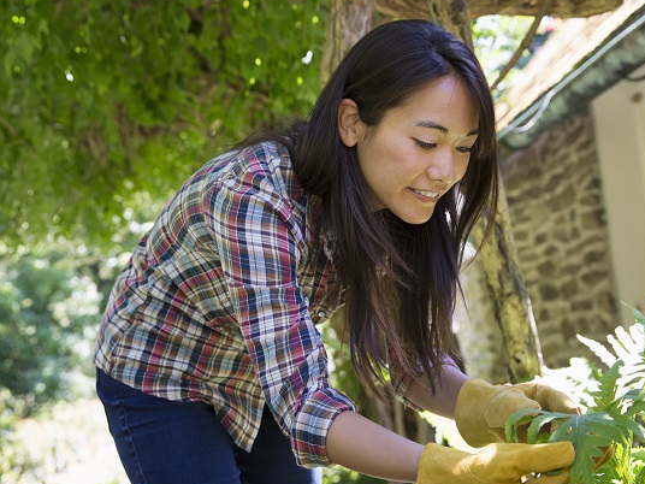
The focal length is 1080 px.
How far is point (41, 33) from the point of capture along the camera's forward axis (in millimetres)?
4656

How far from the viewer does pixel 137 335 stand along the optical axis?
2053mm

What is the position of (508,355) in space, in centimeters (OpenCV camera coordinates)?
(52, 32, 305)

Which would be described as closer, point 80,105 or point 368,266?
point 368,266

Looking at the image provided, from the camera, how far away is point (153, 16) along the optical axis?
17.5ft

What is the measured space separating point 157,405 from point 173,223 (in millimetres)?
351

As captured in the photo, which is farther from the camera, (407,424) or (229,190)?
(407,424)

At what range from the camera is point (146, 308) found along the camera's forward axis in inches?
80.2

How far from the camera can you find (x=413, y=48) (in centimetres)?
192

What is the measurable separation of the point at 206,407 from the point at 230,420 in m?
0.06

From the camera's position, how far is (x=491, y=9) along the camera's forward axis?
384cm

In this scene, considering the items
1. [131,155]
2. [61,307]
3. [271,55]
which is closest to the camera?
[271,55]

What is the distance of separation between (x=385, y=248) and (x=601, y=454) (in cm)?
62

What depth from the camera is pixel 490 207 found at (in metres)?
2.16

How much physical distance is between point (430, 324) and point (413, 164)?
40 cm

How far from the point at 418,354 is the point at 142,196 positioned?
6356 millimetres

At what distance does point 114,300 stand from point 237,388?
300 mm

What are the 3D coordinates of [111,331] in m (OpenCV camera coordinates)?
(-0.41, 0.17, 2.10)

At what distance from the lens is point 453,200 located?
2.15 meters

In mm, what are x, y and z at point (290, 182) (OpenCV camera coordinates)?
(-56, -105, 1896)

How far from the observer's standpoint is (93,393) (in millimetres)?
18282

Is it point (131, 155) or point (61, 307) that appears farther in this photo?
point (61, 307)

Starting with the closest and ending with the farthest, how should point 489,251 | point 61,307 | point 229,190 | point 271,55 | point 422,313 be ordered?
point 229,190, point 422,313, point 489,251, point 271,55, point 61,307
